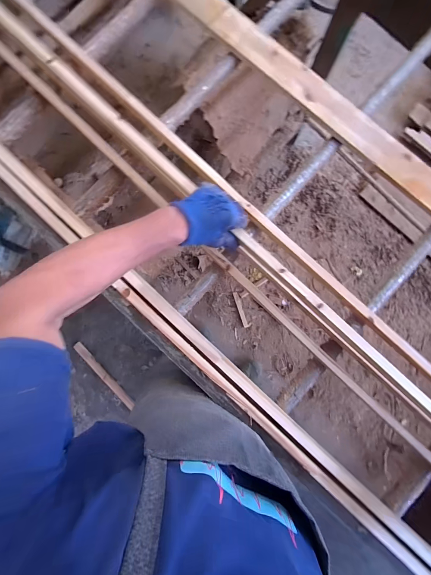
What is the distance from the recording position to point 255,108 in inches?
42.66

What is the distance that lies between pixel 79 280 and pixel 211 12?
2.305 ft

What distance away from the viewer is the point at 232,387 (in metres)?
0.50

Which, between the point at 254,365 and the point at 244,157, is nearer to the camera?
the point at 244,157

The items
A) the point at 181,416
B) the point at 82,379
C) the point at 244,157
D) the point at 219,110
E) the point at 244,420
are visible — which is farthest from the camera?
the point at 82,379

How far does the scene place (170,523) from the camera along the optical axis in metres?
0.20

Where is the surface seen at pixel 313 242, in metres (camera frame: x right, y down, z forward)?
(0.529, -0.241, 1.499)

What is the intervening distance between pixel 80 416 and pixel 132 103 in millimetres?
1407

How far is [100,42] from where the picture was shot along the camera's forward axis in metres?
0.63

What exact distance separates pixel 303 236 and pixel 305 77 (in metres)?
0.95

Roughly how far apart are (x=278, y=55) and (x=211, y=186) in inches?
15.87

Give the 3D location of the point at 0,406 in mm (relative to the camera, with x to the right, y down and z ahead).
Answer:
(-155, 86, 200)

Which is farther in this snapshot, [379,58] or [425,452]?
[379,58]

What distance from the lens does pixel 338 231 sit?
5.008 feet

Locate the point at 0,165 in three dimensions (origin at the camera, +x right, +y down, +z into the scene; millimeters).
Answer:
(-410, -232, 529)

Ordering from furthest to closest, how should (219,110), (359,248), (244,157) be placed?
(359,248) > (244,157) > (219,110)

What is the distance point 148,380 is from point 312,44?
1566 mm

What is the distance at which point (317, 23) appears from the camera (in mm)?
982

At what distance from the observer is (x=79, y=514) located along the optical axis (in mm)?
182

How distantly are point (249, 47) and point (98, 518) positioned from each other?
0.84 metres

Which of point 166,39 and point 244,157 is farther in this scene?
point 166,39

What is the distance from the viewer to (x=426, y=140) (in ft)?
5.04

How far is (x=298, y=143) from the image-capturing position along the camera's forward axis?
1.64 meters
